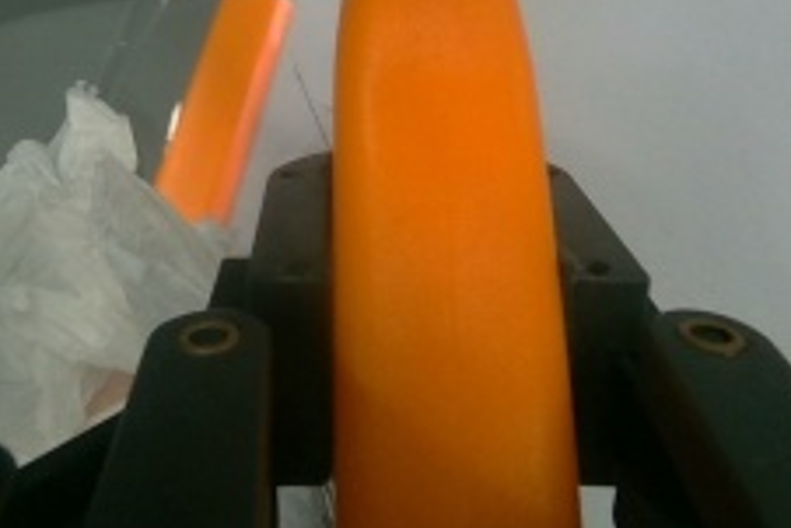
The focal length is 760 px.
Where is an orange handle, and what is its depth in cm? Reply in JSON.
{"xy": [456, 473], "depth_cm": 7.0}
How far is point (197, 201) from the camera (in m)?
0.166
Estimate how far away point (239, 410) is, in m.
0.063
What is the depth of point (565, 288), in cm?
8.0
